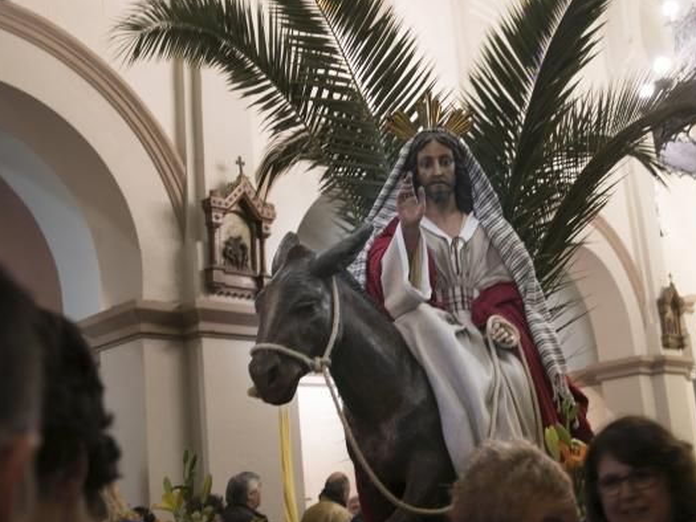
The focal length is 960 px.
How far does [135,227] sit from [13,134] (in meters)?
1.13

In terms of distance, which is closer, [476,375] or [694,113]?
[476,375]

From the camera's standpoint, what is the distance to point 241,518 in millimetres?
4984

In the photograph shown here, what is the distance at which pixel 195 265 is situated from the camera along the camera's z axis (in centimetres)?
786

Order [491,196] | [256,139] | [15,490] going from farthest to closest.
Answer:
[256,139] > [491,196] > [15,490]

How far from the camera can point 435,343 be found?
395 centimetres

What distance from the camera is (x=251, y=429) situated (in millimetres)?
7801

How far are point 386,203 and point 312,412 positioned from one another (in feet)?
21.6

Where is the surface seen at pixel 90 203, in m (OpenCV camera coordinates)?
(-2.02, -0.45, 7.84)

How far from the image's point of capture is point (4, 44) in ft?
23.5

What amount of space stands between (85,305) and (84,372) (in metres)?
6.99

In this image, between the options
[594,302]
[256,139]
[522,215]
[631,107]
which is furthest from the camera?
[594,302]

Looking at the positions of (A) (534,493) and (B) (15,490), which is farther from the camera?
(A) (534,493)

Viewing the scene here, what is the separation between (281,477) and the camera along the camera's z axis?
7907 mm

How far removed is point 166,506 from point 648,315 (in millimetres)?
10925

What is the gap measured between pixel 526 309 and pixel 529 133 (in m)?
1.86

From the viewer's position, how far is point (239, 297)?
797 cm

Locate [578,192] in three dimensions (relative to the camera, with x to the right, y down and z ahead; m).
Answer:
(1.47, -0.44, 6.09)

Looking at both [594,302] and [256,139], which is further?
[594,302]

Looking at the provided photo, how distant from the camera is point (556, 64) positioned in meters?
6.16

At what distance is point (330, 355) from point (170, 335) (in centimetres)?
405

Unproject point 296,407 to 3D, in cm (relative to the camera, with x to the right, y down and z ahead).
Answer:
(-44, 125, 824)

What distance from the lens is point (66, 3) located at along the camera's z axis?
773 centimetres
